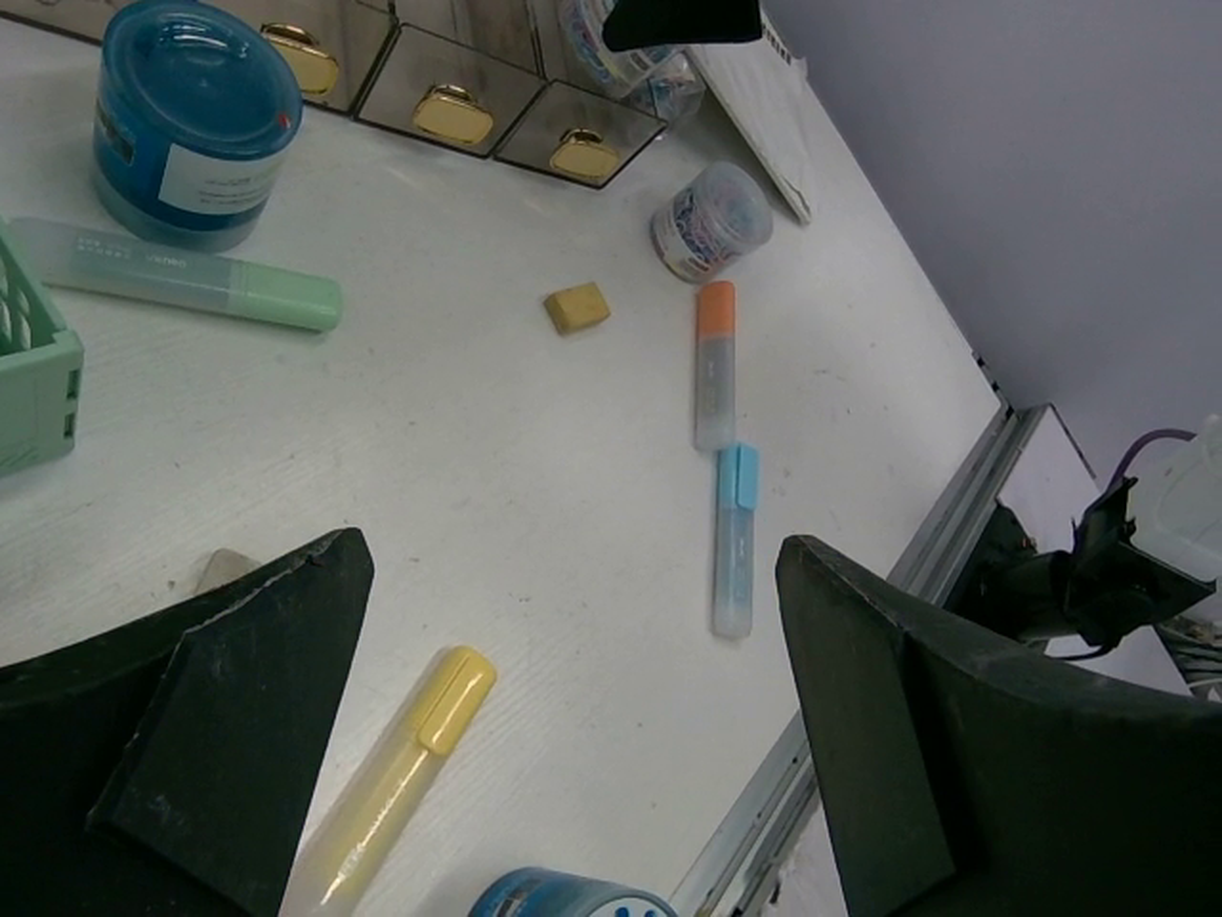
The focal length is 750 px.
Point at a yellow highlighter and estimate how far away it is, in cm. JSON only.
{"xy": [392, 784], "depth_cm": 28.2}
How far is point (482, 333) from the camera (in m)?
0.387
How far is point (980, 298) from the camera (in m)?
0.744
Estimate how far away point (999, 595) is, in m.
0.560
